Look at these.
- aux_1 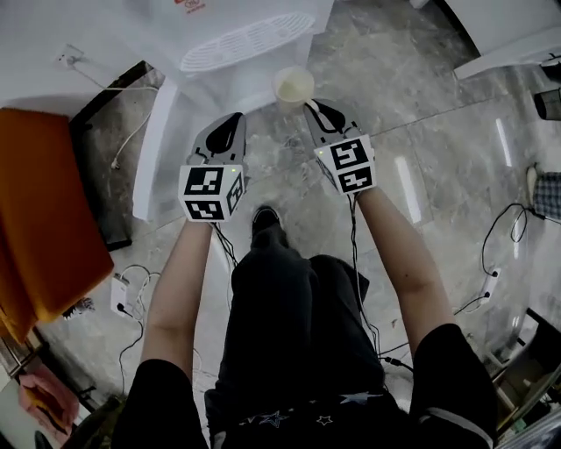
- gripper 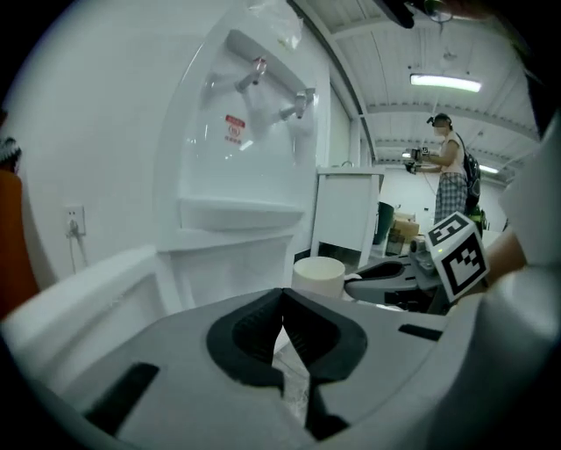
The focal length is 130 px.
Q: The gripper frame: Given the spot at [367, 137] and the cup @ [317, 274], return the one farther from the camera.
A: spot at [367, 137]
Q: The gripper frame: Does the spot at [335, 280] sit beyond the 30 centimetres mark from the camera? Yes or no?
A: No.
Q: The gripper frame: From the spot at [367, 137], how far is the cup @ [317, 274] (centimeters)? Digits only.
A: 455.1
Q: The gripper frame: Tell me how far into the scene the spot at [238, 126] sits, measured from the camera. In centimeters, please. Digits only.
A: 17.6
